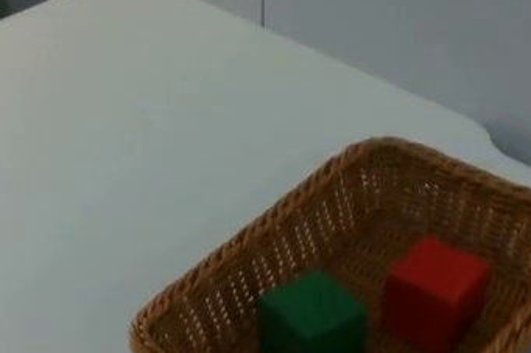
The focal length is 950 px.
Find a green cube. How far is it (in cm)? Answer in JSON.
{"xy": [312, 324], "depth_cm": 57.2}
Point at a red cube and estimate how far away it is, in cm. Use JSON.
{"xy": [436, 285], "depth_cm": 59.8}
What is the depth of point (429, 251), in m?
0.622
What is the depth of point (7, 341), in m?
0.654
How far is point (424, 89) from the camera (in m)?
0.872
